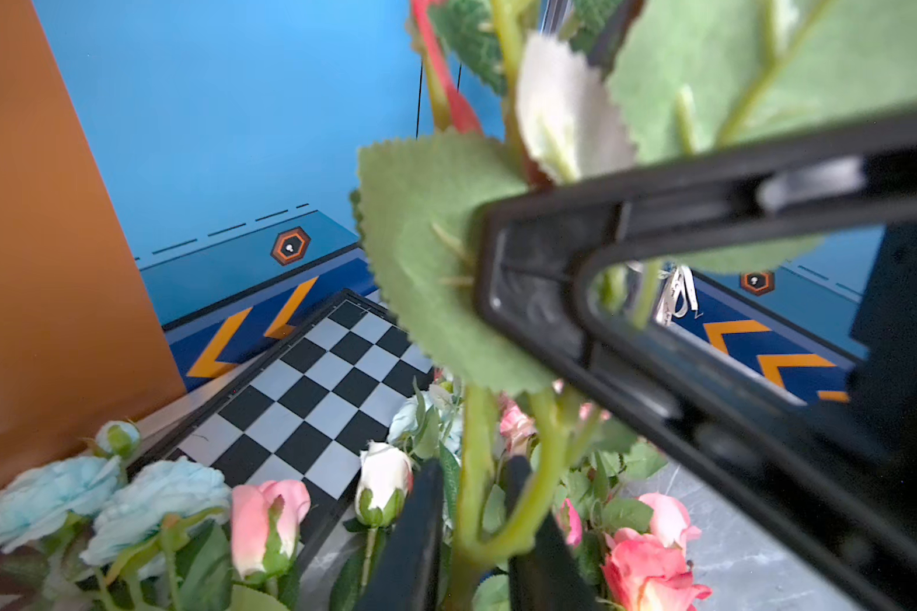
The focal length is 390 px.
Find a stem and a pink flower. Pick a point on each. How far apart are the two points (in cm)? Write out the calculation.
Stem: at (370, 539), depth ≈ 31.3 cm
Pink flower: at (647, 571), depth ≈ 29.2 cm
Offset across the image ≈ 21.2 cm
Depth offset = 31.3 - 29.2 = 2.1 cm
Straight-line distance = sqrt(offset across the image^2 + depth offset^2) = sqrt(21.2^2 + 2.1^2) = 21.3 cm
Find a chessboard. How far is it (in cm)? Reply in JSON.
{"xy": [296, 417], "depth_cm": 37.4}
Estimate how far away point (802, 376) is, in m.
0.582
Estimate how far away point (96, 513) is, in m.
0.251
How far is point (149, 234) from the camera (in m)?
0.335
